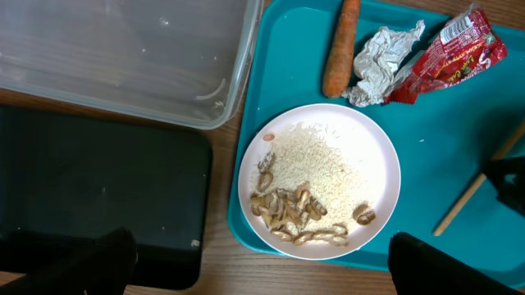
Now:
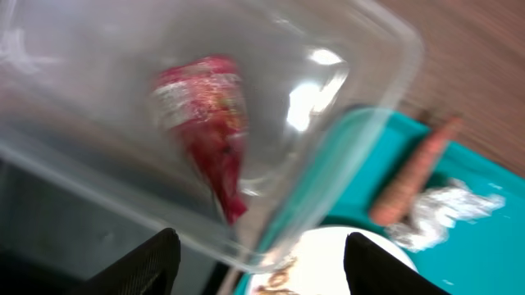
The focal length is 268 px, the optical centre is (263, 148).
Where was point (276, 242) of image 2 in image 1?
[252, 144]
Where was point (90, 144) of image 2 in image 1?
[68, 109]
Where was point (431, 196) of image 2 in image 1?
[367, 49]
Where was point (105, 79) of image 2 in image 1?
[63, 47]
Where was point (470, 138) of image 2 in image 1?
out of view
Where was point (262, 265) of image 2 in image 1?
[248, 171]
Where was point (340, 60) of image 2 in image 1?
out of view
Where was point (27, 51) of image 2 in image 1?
out of view
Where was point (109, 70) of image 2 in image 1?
[64, 37]
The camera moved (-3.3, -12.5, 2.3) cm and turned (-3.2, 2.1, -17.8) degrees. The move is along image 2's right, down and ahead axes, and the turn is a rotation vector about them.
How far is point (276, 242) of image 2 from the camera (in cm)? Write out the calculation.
Same point in image 1: (252, 144)
Lens distortion: small
With the camera's turn undone = (252, 144) rotated by (3.2, -2.1, 17.8) degrees = (246, 125)
Disparity in y = 125 − 242 = -117 px
Pixels from centre = 125 − 148 = -23 px
Depth = (focal length × move down − pixels from centre × move ahead) / disparity = (268 × (-12.5) − (-23) × 2.3) / (-117) = (-3350 − (-52.9)) / (-117) = -3297.1 / (-117) = 28.2 cm
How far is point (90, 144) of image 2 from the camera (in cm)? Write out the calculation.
Same point in image 1: (68, 109)
Lens distortion: small
With the camera's turn undone = (68, 109) rotated by (3.2, -2.1, 17.8) degrees = (74, 30)
Disparity in y = 30 − 144 = -114 px
Pixels from centre = 30 − 148 = -118 px
Depth = (focal length × move down − pixels from centre × move ahead) / disparity = (268 × (-12.5) − (-118) × 2.3) / (-114) = (-3350 − (-271.4)) / (-114) = -3078.6 / (-114) = 27.0 cm
